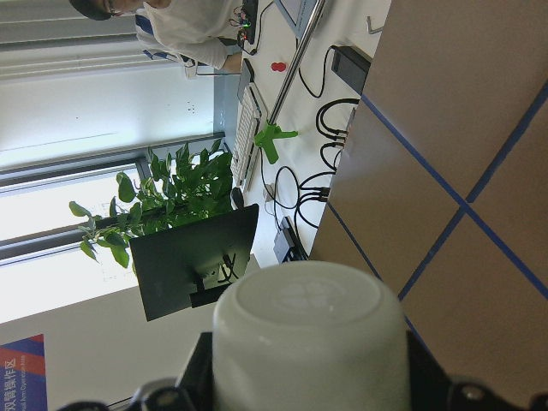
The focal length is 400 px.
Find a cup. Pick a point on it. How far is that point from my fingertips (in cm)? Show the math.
Where the fingertips would meet: pixel (305, 352), depth ~ 16.0 cm
Cup: pixel (309, 333), depth ~ 10.5 cm
Ahead = object depth - fingertip depth = 10.5 - 16.0 = -5.5 cm
Right of the fingertips ~ -0.3 cm
Down from the fingertips ~ -2.5 cm
Straight-line distance = sqrt(ahead**2 + right**2 + down**2) = sqrt((-5.5)**2 + (-0.3)**2 + (-2.5)**2) = 6.0 cm
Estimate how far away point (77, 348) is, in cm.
228.3
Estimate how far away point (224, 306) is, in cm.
12.1
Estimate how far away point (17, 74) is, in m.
3.010
